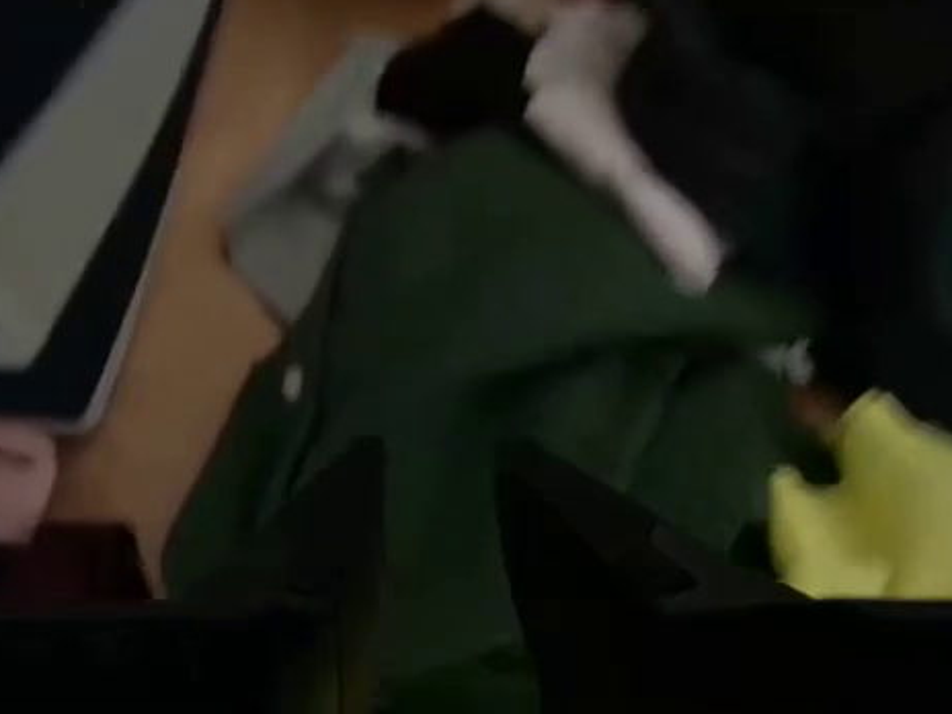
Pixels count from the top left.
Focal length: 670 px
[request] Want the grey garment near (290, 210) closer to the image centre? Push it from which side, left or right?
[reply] left
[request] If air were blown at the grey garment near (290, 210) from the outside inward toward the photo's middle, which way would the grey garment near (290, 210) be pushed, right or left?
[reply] right
